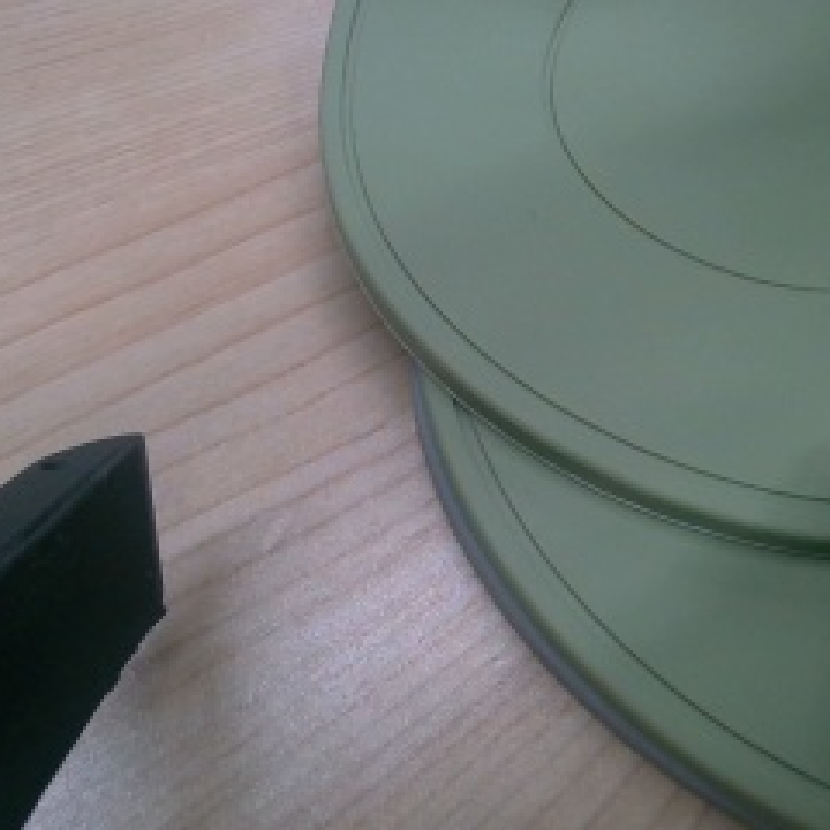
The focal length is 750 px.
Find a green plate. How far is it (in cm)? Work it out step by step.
Position in the image: (717, 641)
Endpoints: (690, 780), (783, 553)
Span in pixels = sqrt((783 - 690)**2 + (780 - 553)**2) = 245 px
True span ~ 3.0 cm
Depth = focal length * true span / span in pixels = 750 * 3.0 / 245 = 9.2 cm
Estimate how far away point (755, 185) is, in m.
0.11
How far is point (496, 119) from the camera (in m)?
0.12
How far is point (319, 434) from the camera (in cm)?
11.9
